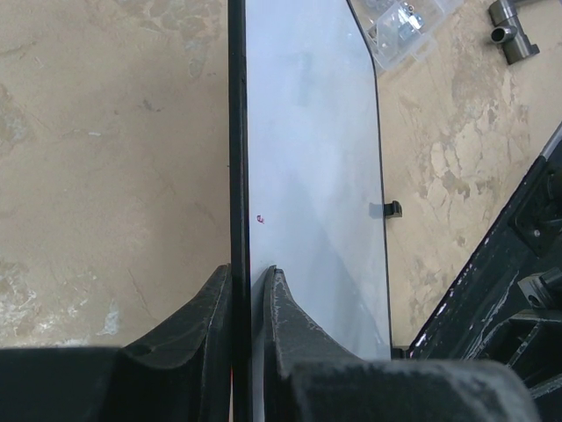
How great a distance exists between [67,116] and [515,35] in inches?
22.14

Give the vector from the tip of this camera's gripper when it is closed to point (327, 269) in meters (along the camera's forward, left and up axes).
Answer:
(0.066, -0.038, -0.007)

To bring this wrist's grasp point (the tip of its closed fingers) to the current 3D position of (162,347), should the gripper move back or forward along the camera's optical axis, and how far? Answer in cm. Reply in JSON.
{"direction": "back", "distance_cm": 7.6}

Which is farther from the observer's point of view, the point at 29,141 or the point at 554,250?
the point at 554,250

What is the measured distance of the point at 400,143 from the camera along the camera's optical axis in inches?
17.69

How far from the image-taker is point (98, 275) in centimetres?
30.6

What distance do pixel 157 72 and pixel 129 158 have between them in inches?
3.41

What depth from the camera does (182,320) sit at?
0.090 meters

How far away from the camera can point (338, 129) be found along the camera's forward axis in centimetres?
26.5

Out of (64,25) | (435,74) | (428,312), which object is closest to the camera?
(64,25)

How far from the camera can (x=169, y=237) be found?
13.08 inches

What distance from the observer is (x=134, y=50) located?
0.341 metres

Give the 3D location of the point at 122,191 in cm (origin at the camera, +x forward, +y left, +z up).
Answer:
(32.1, 13.7, 1.7)

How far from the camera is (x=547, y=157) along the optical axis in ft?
1.797

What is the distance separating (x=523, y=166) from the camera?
1.743ft

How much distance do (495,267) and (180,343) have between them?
0.498 metres

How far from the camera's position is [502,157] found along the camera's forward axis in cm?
51.6

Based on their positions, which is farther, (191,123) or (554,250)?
(554,250)

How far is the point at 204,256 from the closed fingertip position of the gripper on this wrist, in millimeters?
203

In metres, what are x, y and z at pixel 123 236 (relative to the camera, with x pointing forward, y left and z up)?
(0.317, 0.135, -0.022)

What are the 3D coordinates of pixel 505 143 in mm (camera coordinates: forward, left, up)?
(522, -307, 92)

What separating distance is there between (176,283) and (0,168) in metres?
0.166

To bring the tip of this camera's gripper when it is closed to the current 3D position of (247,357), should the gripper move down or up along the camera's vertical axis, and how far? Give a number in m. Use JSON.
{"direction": "down", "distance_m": 0.021}

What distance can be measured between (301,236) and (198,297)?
0.083 metres

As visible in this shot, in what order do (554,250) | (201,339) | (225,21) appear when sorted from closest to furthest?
(201,339), (225,21), (554,250)

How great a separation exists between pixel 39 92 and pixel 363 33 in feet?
1.019

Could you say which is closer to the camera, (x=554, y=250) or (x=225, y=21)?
(x=225, y=21)
